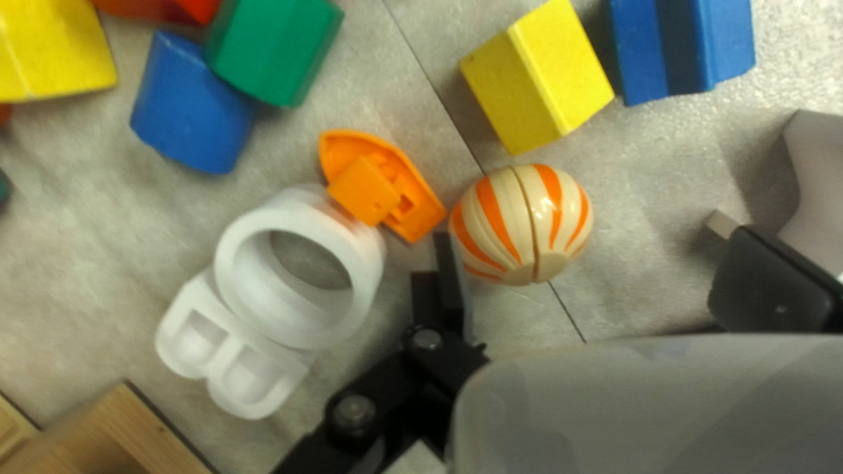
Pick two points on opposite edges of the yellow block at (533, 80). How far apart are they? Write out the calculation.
Physical span ~ 4.1 cm
Edge pixels: (484, 109), (592, 47)
Span in pixels = sqrt((592 - 484)**2 + (109 - 47)**2) = 125 px
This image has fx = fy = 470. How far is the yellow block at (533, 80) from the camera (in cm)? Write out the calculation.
Distance = focal length * physical span / span in pixels = 470 * 4.1 / 125 = 15.4 cm
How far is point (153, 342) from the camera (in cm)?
26.4
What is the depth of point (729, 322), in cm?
14.7
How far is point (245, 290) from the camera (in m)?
0.200
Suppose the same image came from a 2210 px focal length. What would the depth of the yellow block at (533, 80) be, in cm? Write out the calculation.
Distance = focal length * physical span / span in pixels = 2210 * 4.1 / 125 = 72.5 cm
